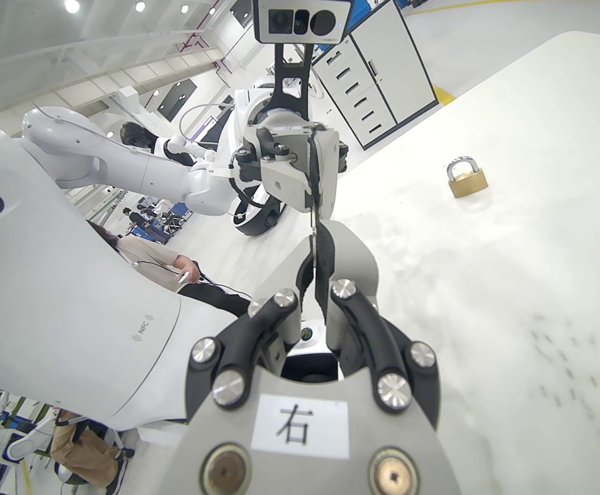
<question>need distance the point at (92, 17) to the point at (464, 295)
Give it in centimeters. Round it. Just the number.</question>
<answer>497</answer>
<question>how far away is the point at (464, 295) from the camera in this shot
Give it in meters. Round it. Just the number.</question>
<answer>0.24</answer>
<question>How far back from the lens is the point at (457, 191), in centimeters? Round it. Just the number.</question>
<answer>32</answer>
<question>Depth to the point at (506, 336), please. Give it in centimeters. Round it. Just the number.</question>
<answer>20</answer>
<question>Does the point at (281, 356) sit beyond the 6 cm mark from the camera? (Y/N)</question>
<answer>Y.</answer>
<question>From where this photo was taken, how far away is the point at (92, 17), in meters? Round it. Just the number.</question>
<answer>2.61</answer>
